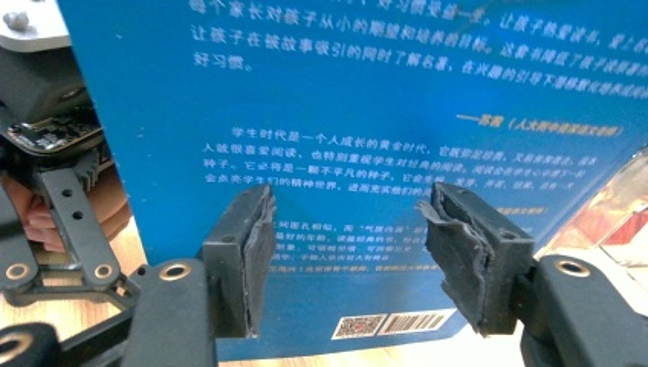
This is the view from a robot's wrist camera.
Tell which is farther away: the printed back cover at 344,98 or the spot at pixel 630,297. That's the spot at pixel 630,297.
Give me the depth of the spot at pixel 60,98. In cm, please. Somewhere near 11 centimeters.
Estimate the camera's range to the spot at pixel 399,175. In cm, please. 10 centimeters or so.
